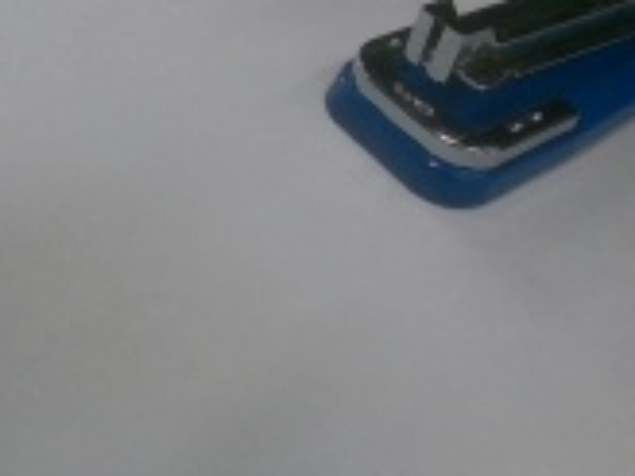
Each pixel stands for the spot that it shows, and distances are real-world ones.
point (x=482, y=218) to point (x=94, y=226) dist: 10.2 centimeters
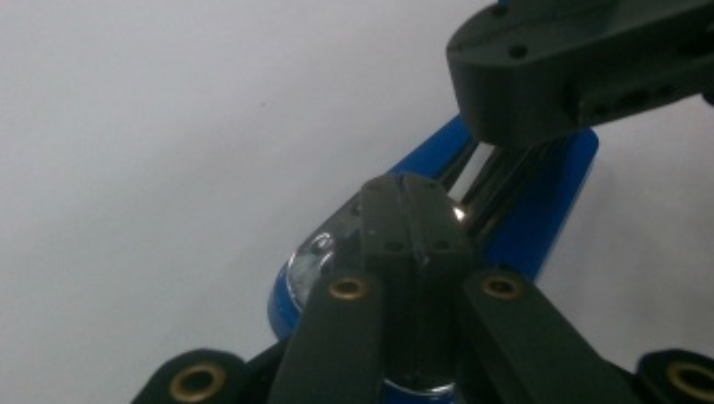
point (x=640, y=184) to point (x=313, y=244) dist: 13.5 centimeters
